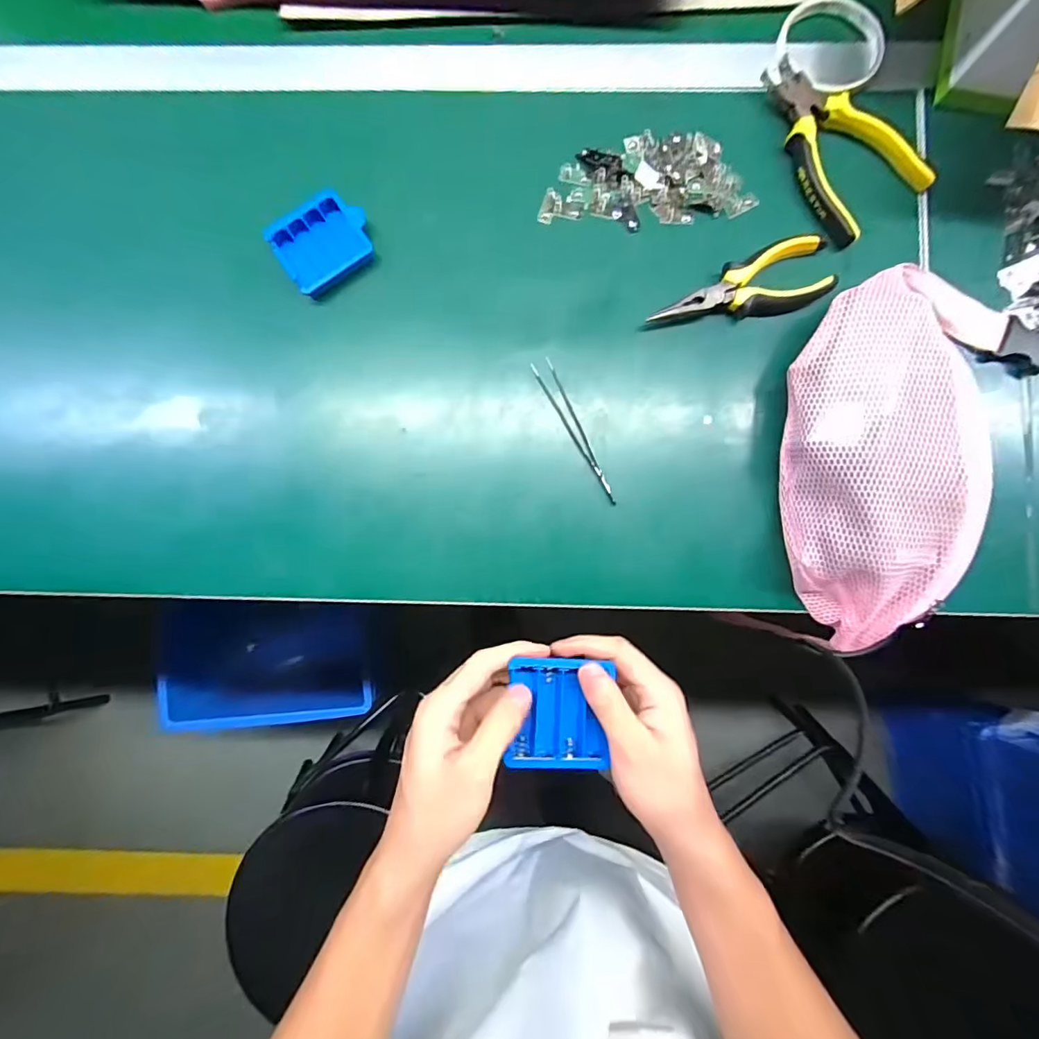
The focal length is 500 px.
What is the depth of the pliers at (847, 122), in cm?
41.7
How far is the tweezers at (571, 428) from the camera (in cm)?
42.2
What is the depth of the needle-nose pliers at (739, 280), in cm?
41.9
